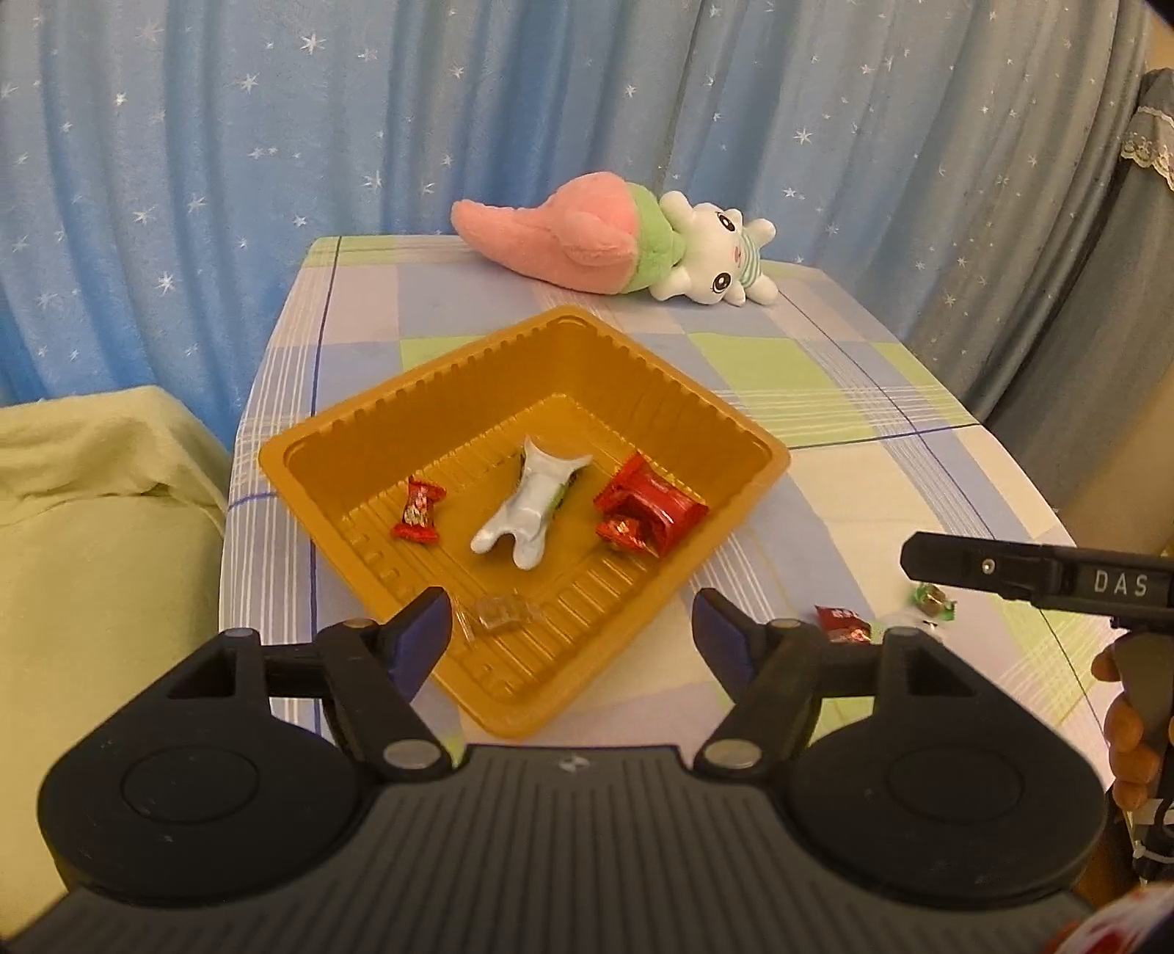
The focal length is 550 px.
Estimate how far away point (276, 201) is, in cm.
60.7
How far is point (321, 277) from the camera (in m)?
0.546
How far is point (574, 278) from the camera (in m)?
0.562
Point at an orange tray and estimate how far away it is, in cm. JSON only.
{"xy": [560, 379], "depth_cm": 44.2}
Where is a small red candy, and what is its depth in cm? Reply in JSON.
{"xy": [413, 528], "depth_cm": 32.4}
